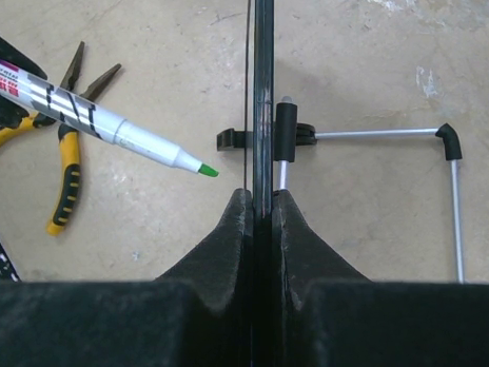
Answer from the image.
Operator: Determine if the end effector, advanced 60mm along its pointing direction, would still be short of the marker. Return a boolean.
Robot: false
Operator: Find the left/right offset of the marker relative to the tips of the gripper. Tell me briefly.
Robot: My estimate is 77mm left.
